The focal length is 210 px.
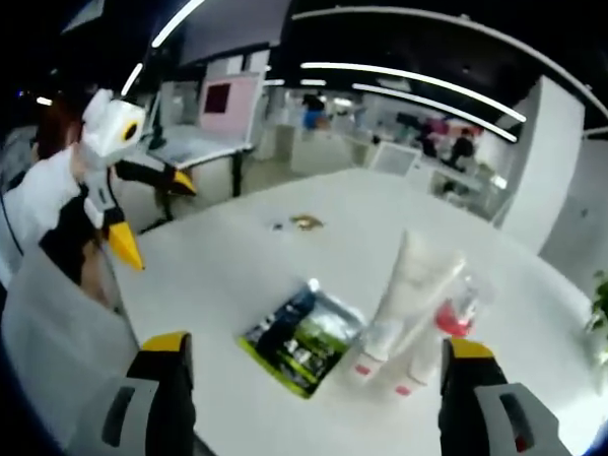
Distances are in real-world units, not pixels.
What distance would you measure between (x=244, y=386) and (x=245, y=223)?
14.25 inches

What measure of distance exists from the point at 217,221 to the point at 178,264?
16.3 centimetres

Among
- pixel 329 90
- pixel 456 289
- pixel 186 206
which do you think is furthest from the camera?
pixel 329 90

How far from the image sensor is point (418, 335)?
0.572 ft

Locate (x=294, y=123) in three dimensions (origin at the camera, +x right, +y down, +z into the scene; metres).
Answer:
(-0.160, -1.621, 3.057)

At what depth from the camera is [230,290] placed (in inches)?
12.48

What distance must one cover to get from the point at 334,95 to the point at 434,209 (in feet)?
11.654

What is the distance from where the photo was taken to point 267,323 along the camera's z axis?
27.4 centimetres

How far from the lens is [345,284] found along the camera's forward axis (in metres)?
0.361

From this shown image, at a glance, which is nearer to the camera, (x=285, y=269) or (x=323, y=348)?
(x=323, y=348)

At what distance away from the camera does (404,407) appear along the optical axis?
6.75 inches

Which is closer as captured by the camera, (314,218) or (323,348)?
(323,348)

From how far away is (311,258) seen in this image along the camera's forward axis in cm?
41.4

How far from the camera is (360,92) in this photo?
3217 mm

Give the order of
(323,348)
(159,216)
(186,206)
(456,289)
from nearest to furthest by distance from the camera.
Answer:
1. (456,289)
2. (323,348)
3. (159,216)
4. (186,206)

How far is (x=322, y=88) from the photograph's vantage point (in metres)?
3.432

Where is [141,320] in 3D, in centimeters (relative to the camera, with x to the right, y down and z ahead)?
(-24.7, 13.2, 23.1)

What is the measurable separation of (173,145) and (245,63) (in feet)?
1.300

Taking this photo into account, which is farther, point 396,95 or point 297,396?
point 396,95

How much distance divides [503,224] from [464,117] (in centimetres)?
209.7

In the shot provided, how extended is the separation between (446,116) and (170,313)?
416.5 cm

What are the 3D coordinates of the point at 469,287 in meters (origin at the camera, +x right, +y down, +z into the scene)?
(0.143, 0.051, 0.141)

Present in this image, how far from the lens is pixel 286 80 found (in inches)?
139.19
